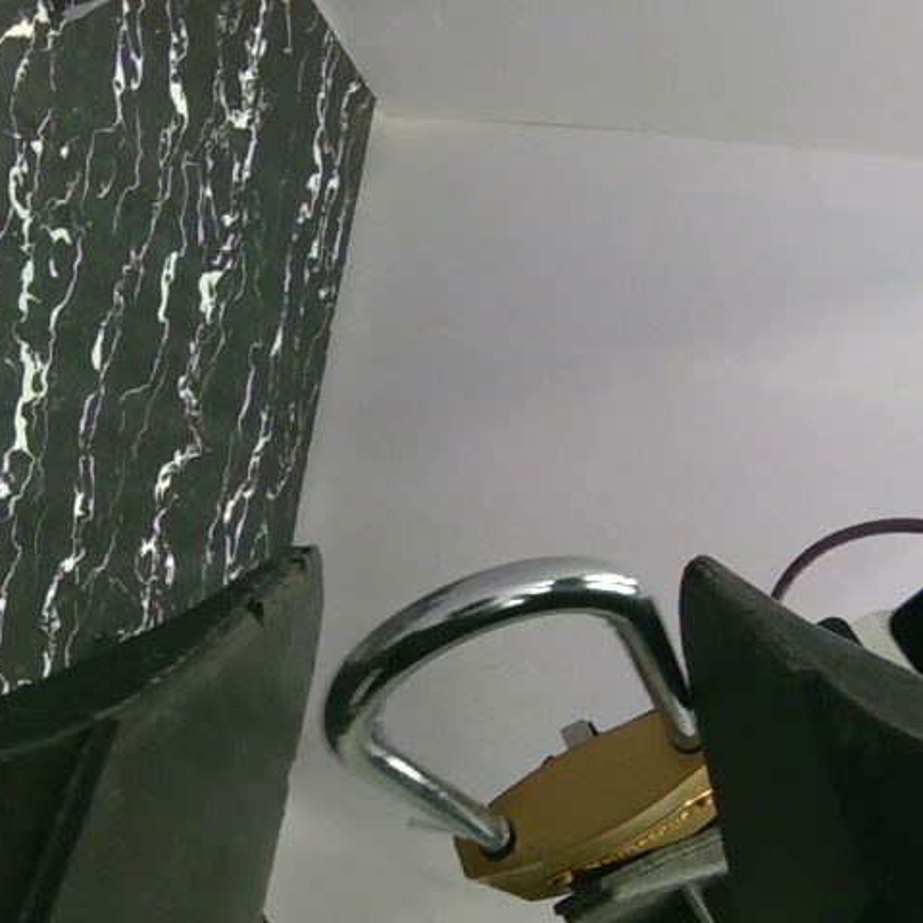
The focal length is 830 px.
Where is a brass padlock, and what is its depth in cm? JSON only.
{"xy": [612, 798], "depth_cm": 15.3}
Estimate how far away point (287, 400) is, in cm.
80.8
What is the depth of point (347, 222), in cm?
88.0
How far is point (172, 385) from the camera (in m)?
0.623
